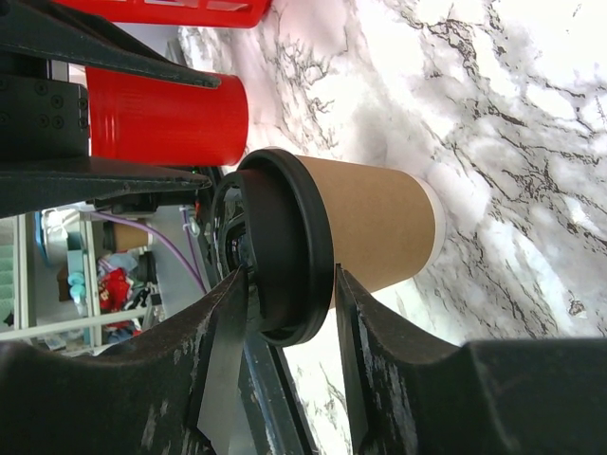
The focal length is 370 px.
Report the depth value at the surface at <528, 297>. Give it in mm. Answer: 169
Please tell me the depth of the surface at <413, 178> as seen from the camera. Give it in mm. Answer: 208
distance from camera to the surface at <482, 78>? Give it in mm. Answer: 179
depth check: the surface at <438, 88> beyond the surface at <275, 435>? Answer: nope
